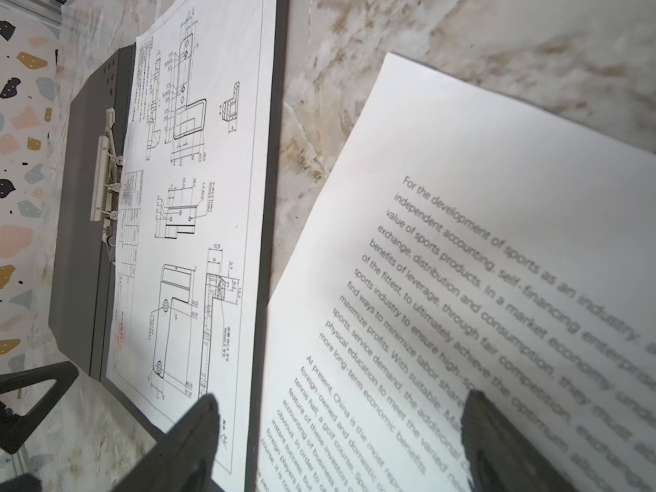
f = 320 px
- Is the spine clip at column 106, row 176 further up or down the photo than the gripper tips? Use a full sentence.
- In the photo, the spine clip at column 106, row 176 appears further up.
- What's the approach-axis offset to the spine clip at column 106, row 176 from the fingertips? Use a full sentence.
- Only counting the approach direction, the spine clip at column 106, row 176 is forward of the fingertip plane by 21.3 centimeters.
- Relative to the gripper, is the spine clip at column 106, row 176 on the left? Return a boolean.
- True
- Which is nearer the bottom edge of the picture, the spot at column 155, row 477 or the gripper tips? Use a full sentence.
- The spot at column 155, row 477 is closer to the bottom edge than the gripper tips.
